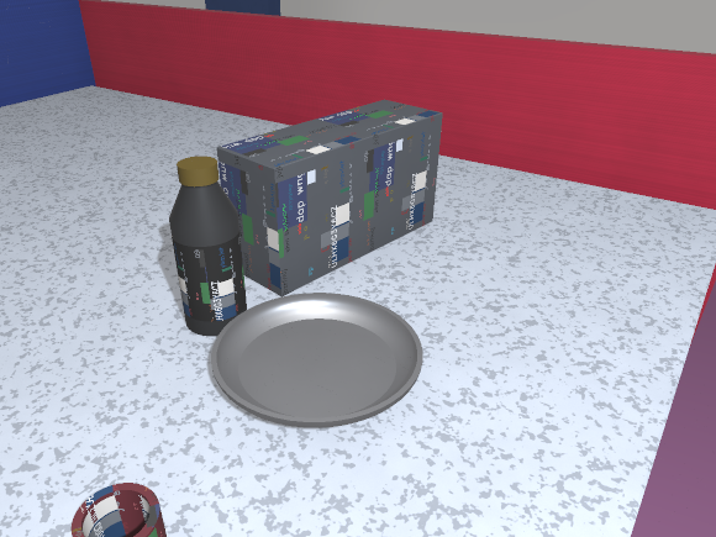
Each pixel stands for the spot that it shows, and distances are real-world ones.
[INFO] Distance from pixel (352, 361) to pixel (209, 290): 12.6 cm
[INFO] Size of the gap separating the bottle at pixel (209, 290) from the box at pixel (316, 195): 3.5 cm
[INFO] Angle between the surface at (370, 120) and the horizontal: 0°
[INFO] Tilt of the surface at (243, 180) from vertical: 0°
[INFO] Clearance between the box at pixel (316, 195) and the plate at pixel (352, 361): 2.7 cm
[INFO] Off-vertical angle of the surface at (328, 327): 90°
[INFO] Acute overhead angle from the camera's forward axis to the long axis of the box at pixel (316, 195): 42°
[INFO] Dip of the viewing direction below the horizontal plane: 29°
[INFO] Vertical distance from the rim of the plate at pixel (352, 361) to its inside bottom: 1.4 cm
